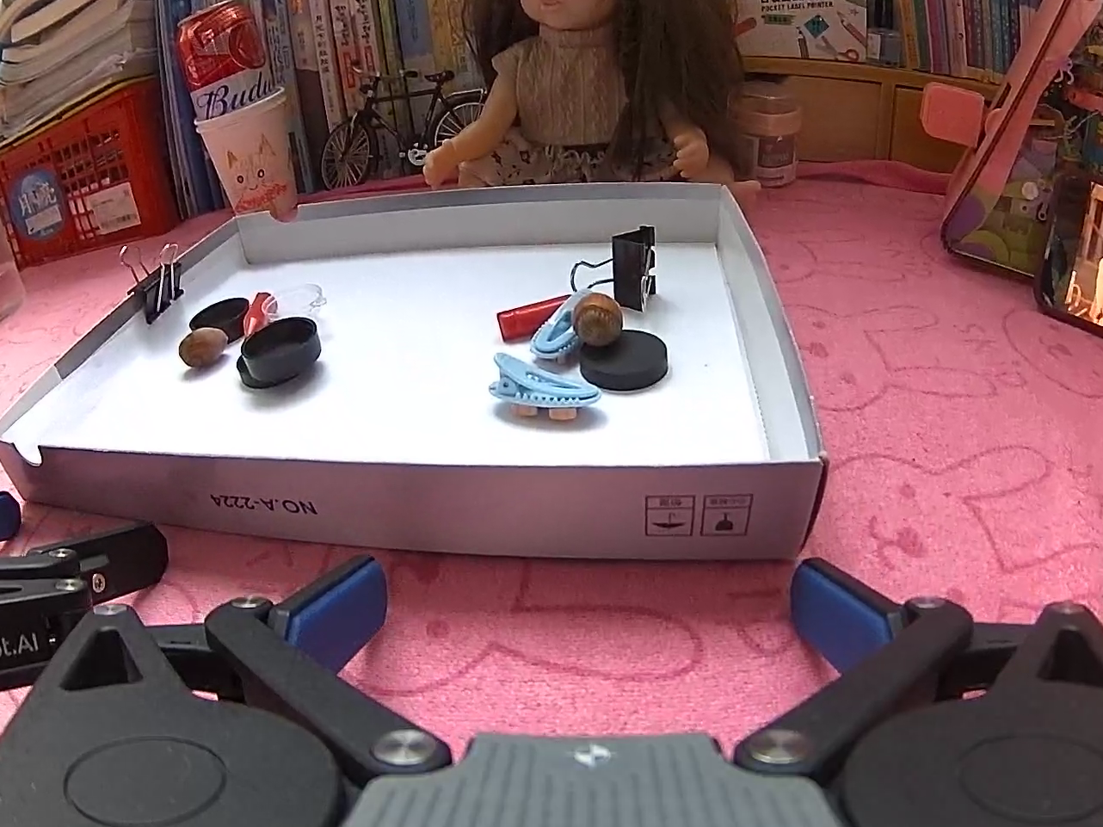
Any idea how wide the black disc located at (633, 363) is, in millimetres?
Close to 32 mm.

Estimate the distance that separates the black disc located at (633, 363) and the light blue clip located at (527, 386). In millimetres, please.
About 41 mm, straight-line.

the depth at the white shallow box located at (585, 479), in millimetres?
That's 150 mm.

